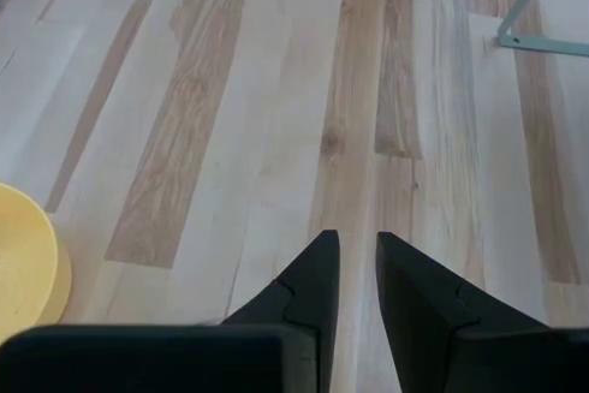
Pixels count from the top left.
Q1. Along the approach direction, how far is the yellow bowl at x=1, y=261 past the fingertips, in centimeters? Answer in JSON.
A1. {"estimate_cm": 12}

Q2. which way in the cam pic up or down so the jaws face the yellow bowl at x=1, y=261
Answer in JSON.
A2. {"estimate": "down"}

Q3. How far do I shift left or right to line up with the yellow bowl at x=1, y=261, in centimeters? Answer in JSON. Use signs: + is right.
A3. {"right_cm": -22}

